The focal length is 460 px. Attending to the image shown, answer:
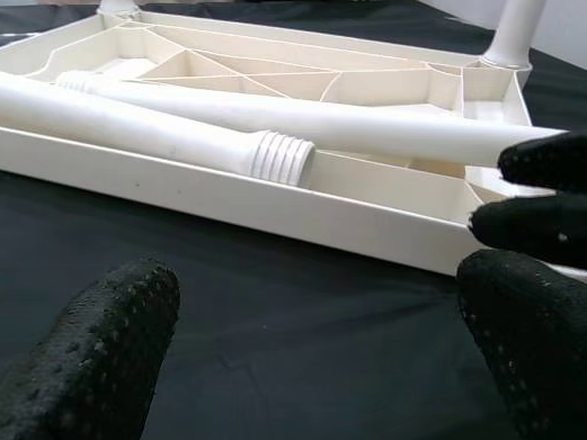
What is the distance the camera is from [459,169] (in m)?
0.296

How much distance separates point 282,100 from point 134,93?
4.15 inches

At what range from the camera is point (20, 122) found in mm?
305

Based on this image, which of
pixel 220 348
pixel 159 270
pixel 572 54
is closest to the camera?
pixel 159 270

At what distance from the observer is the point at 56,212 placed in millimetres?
283

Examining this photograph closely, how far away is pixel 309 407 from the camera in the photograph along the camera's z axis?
18.8cm

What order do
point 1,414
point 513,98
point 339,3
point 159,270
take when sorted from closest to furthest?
point 1,414, point 159,270, point 513,98, point 339,3

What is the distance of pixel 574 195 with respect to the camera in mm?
169

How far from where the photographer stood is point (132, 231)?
0.273 metres

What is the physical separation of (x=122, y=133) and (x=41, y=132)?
0.221 feet

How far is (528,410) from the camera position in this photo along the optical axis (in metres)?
0.074

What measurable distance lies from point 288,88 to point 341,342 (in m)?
0.252

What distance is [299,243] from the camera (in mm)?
273

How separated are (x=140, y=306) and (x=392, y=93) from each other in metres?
0.399

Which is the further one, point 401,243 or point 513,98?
point 513,98

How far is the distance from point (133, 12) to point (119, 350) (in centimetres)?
55.3

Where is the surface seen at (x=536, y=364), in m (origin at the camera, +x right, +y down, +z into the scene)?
(0.039, 0.023, 0.072)

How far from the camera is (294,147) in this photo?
0.836 feet

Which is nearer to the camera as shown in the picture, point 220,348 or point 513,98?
point 220,348

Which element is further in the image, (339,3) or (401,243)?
(339,3)

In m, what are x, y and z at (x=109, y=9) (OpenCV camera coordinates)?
(-0.209, -0.240, 0.524)

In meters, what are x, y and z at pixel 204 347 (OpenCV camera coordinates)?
(-0.041, 0.059, 0.209)

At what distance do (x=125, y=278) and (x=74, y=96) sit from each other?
25.4cm
